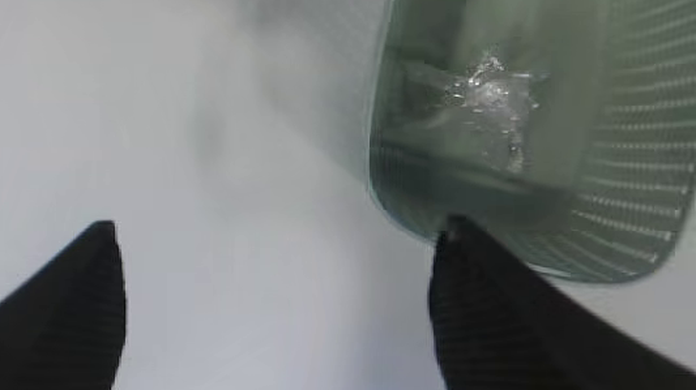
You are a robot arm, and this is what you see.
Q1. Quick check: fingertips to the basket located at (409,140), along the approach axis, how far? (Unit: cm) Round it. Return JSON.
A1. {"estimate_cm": 23}

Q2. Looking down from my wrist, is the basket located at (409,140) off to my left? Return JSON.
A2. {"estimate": false}

